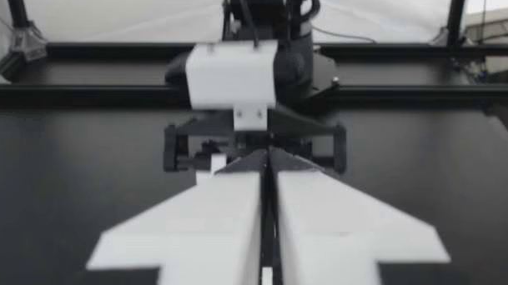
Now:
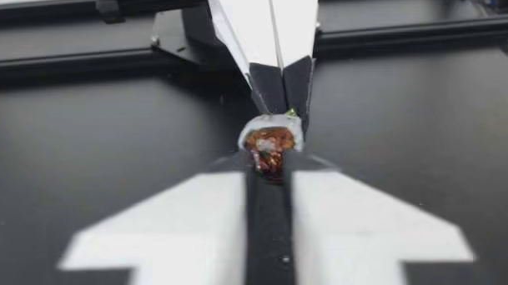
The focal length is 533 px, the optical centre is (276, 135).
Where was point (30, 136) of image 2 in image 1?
[107, 144]
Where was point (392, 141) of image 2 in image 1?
[388, 170]
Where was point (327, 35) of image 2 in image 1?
[343, 88]
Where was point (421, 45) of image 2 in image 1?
[419, 102]
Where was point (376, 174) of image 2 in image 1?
[373, 192]
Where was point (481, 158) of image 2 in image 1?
[455, 188]
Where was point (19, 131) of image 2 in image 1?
[99, 140]
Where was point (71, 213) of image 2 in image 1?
[140, 200]
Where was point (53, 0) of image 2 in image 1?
[124, 44]
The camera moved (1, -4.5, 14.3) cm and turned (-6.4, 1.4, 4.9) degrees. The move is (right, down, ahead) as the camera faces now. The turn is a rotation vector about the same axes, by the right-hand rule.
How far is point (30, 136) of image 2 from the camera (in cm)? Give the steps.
Same point in image 1: (107, 144)
Lens distortion: small
Corrected for the turn = (107, 144) rotated by (6.4, -1.4, -4.9) degrees = (91, 99)
Shift in x = 91 - 30 = 61 px
Pixels from centre = 91 - 276 = -185 px
Depth = (focal length * move right - pixels from centre * move ahead) / shift = (533 * 1 - (-185) * 14.3) / 61 = (533 - (-2645.5)) / 61 = 3178.5 / 61 = 52.1 cm
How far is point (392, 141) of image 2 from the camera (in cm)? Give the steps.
Same point in image 1: (388, 170)
Lens distortion: small
Corrected for the turn = (388, 170) rotated by (6.4, -1.4, -4.9) degrees = (374, 101)
Shift in y = 101 - 141 = -40 px
Pixels from centre = 101 - 135 = -34 px
Depth = (focal length * move down - pixels from centre * move ahead) / shift = (533 * (-4.5) - (-34) * 14.3) / (-40) = (-2398.5 - (-486.2)) / (-40) = -1912.3 / (-40) = 47.8 cm
